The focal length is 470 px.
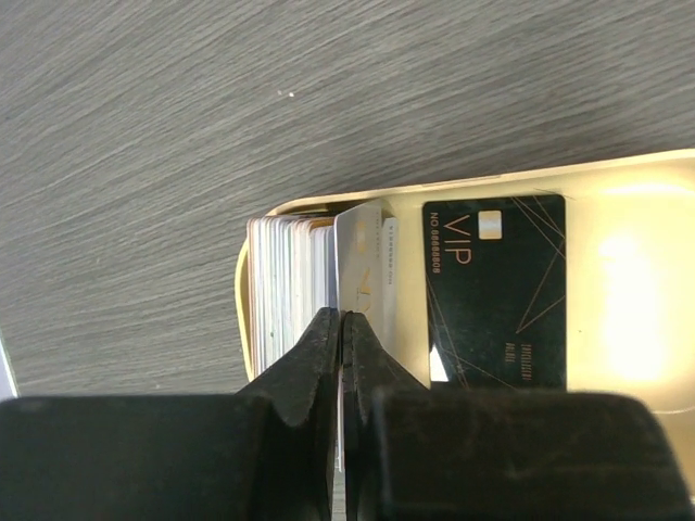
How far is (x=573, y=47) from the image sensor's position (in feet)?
0.552

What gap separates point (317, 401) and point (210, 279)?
18.8 centimetres

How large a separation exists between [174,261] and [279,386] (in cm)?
19.7

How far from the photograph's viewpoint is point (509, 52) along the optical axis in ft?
0.581

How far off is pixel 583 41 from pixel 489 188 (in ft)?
0.201

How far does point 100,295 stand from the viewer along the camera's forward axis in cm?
29.1

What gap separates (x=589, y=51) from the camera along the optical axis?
167mm

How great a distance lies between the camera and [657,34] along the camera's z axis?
0.517 feet

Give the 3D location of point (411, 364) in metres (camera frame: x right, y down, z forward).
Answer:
(0.027, 0.044, 0.200)

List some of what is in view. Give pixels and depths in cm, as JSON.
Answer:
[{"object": "credit cards", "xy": [286, 287], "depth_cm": 15.4}, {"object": "pale card", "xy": [363, 255], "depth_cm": 16.2}, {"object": "black card", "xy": [497, 294], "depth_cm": 18.0}]

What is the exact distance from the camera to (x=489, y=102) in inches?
7.20

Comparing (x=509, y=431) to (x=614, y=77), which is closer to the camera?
(x=509, y=431)

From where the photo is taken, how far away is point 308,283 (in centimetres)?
14.9

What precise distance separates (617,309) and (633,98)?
7.5 cm

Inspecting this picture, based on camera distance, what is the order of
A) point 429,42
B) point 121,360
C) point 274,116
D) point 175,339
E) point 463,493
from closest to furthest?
point 463,493 → point 429,42 → point 274,116 → point 175,339 → point 121,360

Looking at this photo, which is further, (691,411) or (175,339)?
(175,339)

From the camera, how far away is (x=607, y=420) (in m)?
0.033

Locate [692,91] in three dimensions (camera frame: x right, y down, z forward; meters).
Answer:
(0.116, -0.057, 0.156)
